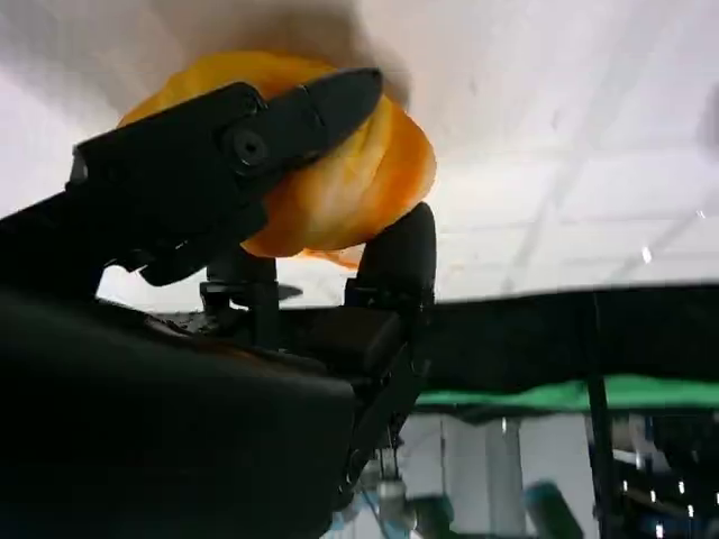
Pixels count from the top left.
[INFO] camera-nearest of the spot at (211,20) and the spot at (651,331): the spot at (211,20)
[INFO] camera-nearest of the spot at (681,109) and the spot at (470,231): the spot at (681,109)
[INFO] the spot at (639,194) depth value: 0.22 m
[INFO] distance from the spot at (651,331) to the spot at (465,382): 0.30 m
